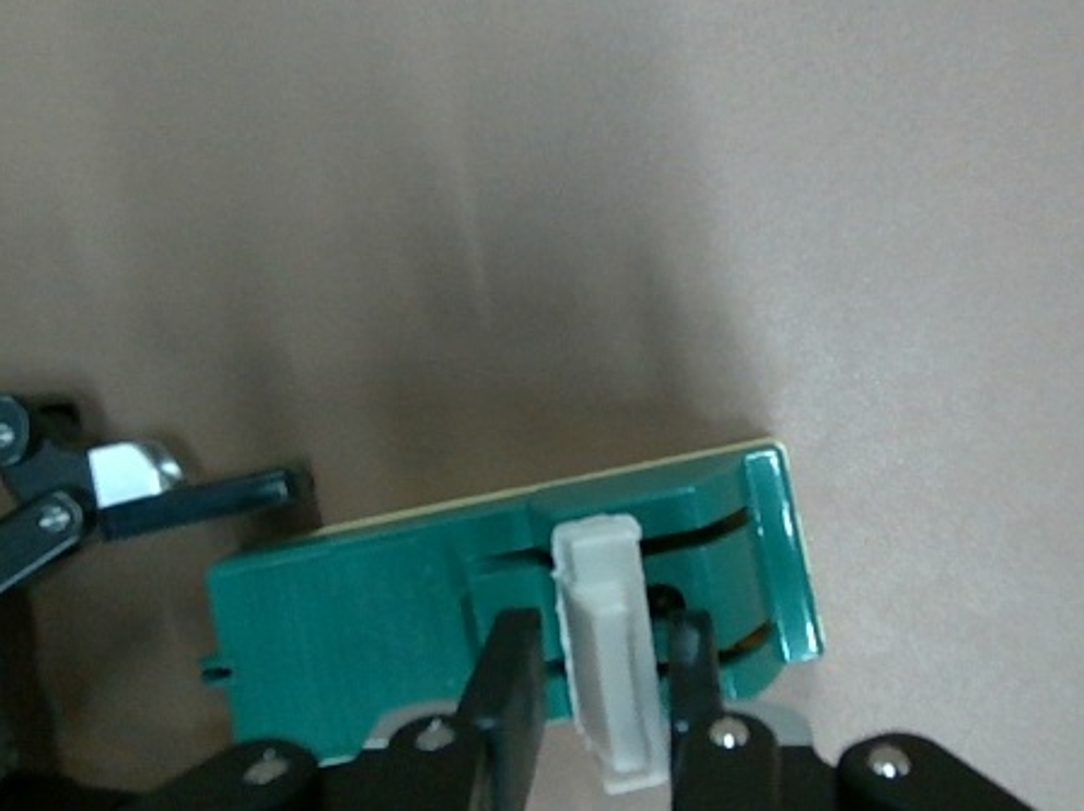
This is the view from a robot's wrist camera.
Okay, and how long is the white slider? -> It's 4.4 cm long.
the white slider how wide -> Approximately 1.5 cm.
